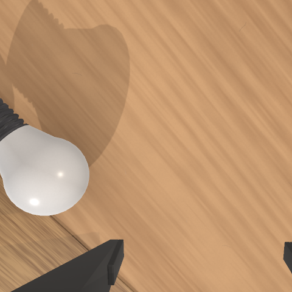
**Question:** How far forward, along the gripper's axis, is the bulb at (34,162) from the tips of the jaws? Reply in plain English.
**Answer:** In the gripper's forward direction, the gap from the tips to the bulb at (34,162) measures 1.3 inches.

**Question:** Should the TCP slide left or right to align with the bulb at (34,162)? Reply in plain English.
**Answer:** With respect to the fingers, the bulb at (34,162) is located on the left.

